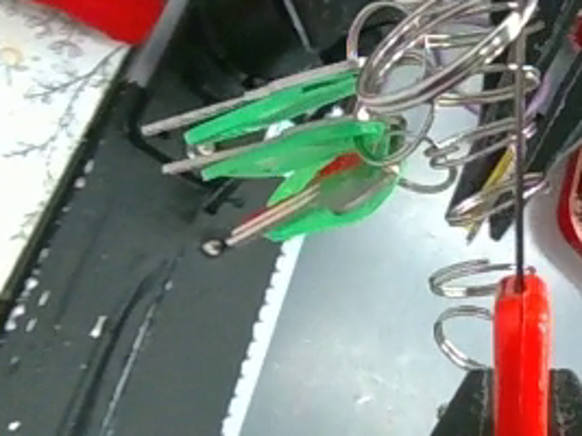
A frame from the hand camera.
Can you tell if the spot at (33, 291) is more than 46 inches away from the camera?
No
How far into the scene is the spot at (325, 347), counting from the camera (inches)?
About 22.3 inches
From this vantage point, how far off is the spot at (430, 391) (inches)?
About 24.1 inches
